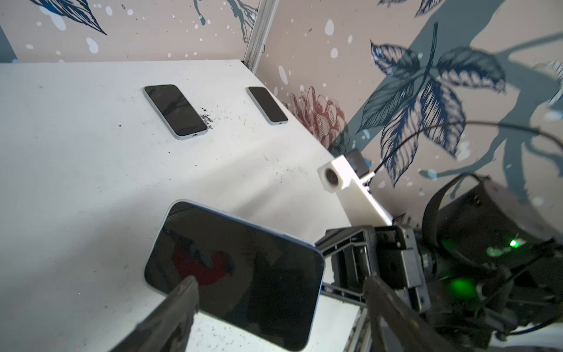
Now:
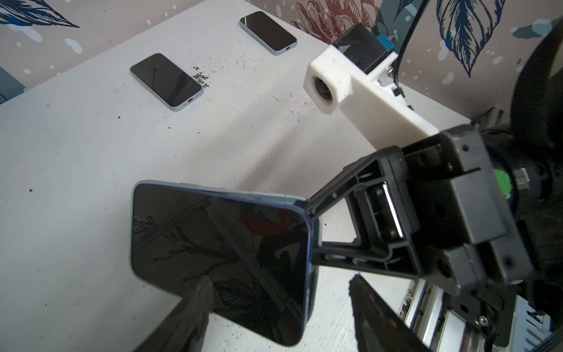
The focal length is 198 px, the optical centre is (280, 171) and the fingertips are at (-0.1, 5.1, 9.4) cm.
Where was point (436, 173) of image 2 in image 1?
[391, 246]
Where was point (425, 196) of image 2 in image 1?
[385, 258]
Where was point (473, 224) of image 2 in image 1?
[409, 276]
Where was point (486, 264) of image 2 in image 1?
[412, 300]
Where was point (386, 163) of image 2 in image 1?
[366, 234]
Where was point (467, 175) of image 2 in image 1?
[407, 250]
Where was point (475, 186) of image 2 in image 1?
[411, 256]
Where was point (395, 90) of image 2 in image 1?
[368, 191]
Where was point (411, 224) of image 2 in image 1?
[377, 273]
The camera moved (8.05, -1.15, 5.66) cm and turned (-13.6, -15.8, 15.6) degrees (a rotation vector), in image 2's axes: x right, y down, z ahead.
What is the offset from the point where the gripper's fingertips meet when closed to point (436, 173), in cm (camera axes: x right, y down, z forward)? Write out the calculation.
In image 1: (391, 246)
Lens distortion: small
Corrected for the turn = (391, 246) rotated by (13.6, 15.8, -15.6) degrees = (484, 161)
Parallax in x = 484 - 436 = 48 px
Pixels from centre = 484 - 280 = 204 px
Depth = (focal length * move right - pixels from centre * move ahead) / parallax = (198 * 8.05 - 204 * 5.66) / 48 = (1593.9 - 1154.64) / 48 = 439.26 / 48 = 9.2 cm
Right of the camera = (x - centre x) * depth / focal length = (436 - 280) * 9.2 / 198 = 7.2 cm
Down from the camera = (y - centre y) * depth / focal length = (173 - 171) * 9.2 / 198 = 0.1 cm
From the fingertips = (right, down, depth) - fingertips = (7.2, 0.1, 9.2) - (-0.1, 5.1, 9.4) = (7.3, -5.0, -0.2) cm
Between the fingers? no
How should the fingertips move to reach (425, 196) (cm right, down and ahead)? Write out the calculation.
In image 1: (385, 258)
Lens distortion: small
Corrected for the turn = (385, 258) rotated by (13.6, 15.8, -15.6) degrees = (477, 176)
Parallax in x = 477 - 425 = 52 px
Pixels from centre = 477 - 280 = 197 px
Depth = (focal length * move right - pixels from centre * move ahead) / parallax = (198 * 8.05 - 197 * 5.66) / 52 = (1593.9 - 1115.02) / 52 = 478.88 / 52 = 9.2 cm
Right of the camera = (x - centre x) * depth / focal length = (425 - 280) * 9.2 / 198 = 6.7 cm
Down from the camera = (y - centre y) * depth / focal length = (196 - 171) * 9.2 / 198 = 1.2 cm
From the fingertips = (right, down, depth) - fingertips = (6.7, 1.2, 9.2) - (-0.1, 5.1, 9.4) = (6.8, -3.9, -0.2) cm
Between the fingers? no
